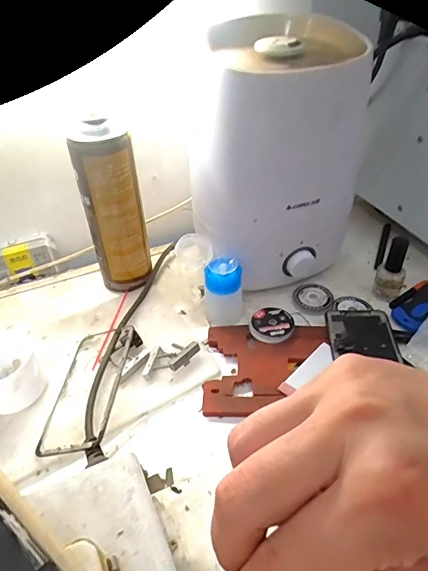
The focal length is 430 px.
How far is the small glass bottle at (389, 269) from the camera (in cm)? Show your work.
Edges: (399, 236), (384, 300)
Physical span ≈ 7.6 cm
Span in pixels = √((399 - 384)² + (300 - 236)²) = 66 px
Depth = focal length · physical span / span in pixels = 430 · 7.6 / 66 = 49.5 cm
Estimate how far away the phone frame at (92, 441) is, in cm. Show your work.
Edges: (119, 323), (88, 461)
Physical span ≈ 13.9 cm
Span in pixels = √((119 - 88)² + (461 - 323)²) = 141 px
Depth = focal length · physical span / span in pixels = 430 · 13.9 / 141 = 42.4 cm
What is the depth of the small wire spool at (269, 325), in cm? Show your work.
Edges: (248, 325), (295, 325)
Physical span ≈ 5.1 cm
Span in pixels = 295 - 248 = 47 px
Depth = focal length · physical span / span in pixels = 430 · 5.1 / 47 = 46.7 cm
